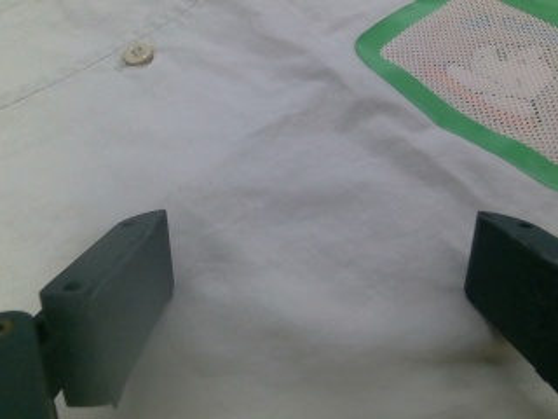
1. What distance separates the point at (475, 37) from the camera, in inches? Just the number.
5.6
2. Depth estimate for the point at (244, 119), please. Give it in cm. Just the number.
12.5
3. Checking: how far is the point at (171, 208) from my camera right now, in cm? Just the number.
10.9
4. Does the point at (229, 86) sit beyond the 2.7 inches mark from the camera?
yes
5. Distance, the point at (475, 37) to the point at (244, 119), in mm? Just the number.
95
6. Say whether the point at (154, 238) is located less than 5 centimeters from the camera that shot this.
no
